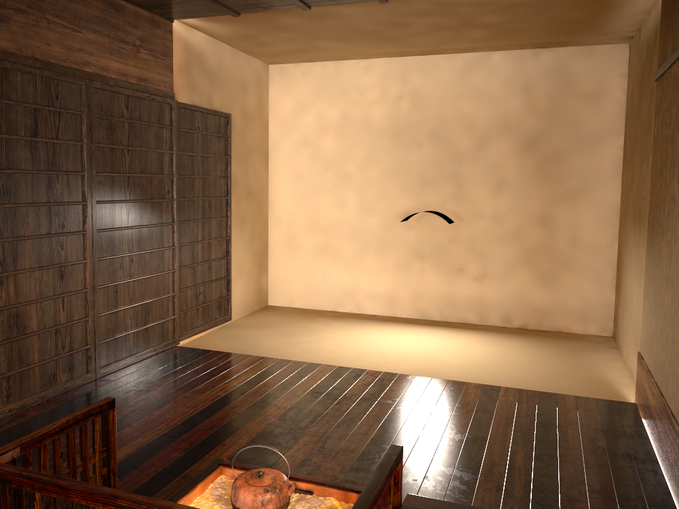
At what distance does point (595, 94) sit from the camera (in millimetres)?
5305

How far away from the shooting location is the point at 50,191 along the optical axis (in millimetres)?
3581

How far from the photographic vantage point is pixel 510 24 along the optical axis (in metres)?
4.71

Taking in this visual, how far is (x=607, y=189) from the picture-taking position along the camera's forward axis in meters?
5.33

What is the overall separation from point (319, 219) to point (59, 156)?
10.1ft

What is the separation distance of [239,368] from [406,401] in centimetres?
129

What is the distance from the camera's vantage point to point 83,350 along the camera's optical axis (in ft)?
12.8

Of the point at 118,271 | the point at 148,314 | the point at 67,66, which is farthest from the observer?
the point at 148,314

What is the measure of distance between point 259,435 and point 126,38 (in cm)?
285

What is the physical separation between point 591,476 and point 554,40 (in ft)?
12.4

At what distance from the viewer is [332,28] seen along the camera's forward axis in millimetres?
4905

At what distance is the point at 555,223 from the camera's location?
5.51 meters

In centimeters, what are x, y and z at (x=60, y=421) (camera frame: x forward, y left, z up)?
(207, 98, -65)

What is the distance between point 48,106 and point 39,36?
0.40m

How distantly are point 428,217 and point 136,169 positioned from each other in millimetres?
2876

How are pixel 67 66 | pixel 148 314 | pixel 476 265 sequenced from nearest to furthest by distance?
pixel 67 66
pixel 148 314
pixel 476 265

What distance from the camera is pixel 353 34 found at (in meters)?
5.07

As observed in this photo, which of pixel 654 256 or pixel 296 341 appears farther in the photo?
pixel 296 341

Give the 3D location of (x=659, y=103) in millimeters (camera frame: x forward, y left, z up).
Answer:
(3462, -1884, 792)

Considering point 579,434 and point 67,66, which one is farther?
point 67,66

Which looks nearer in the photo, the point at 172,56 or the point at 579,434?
the point at 579,434

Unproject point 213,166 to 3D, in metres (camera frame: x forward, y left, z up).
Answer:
(5.38, 1.15, 0.65)

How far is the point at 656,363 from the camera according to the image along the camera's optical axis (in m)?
3.19
